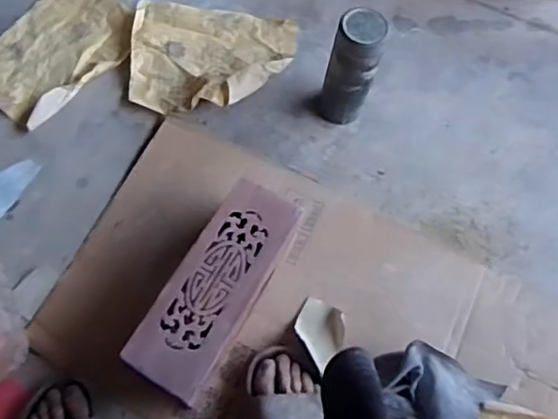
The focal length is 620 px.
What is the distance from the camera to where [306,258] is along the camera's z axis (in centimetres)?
88.4

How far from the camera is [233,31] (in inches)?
40.04

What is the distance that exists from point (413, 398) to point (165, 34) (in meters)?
0.649

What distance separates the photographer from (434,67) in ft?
3.397

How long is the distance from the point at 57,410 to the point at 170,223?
0.269 m

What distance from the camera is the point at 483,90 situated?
3.343 feet

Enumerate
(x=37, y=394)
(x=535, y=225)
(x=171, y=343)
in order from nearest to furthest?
(x=171, y=343)
(x=37, y=394)
(x=535, y=225)

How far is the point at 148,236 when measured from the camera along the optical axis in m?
0.870

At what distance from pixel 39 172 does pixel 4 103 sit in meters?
0.132

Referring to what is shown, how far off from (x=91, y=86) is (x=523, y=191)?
682mm

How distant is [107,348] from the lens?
32.35 inches

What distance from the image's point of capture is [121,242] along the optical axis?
0.866 m

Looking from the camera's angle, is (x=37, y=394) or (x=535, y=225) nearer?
(x=37, y=394)

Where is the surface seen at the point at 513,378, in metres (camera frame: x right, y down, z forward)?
(0.301, 0.212, 0.851)

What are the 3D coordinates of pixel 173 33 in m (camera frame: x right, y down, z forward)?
(-0.174, -0.290, 0.994)

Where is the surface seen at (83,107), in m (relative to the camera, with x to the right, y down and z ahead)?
(-0.307, -0.160, 0.951)

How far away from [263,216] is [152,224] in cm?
19.2

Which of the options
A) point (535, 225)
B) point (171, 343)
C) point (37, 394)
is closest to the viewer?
point (171, 343)

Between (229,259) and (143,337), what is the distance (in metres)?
0.131

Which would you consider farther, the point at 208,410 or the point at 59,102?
the point at 59,102

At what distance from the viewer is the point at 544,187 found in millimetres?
962

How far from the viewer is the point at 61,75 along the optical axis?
38.86 inches
